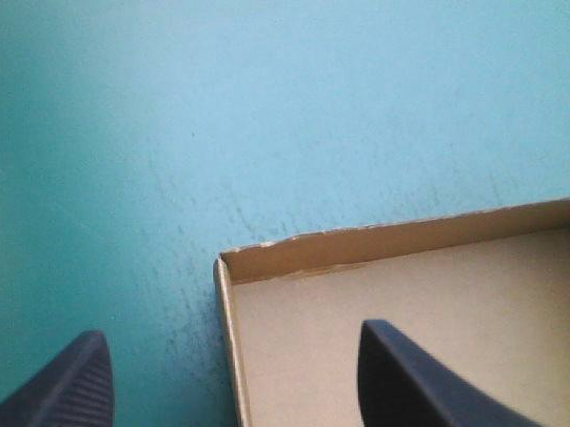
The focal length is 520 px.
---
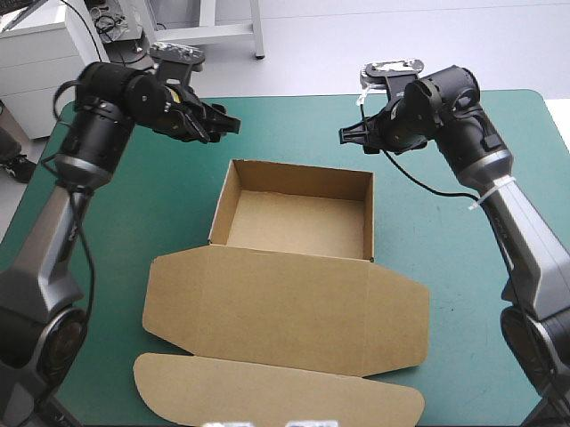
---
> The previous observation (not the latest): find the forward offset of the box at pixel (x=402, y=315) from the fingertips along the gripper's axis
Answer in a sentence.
Along the tool axis, the box at pixel (x=402, y=315) sits beyond the tool tip by 22.8 cm.
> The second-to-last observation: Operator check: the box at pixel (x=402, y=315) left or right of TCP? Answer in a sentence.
To reach the box at pixel (x=402, y=315), the hand has to go right.
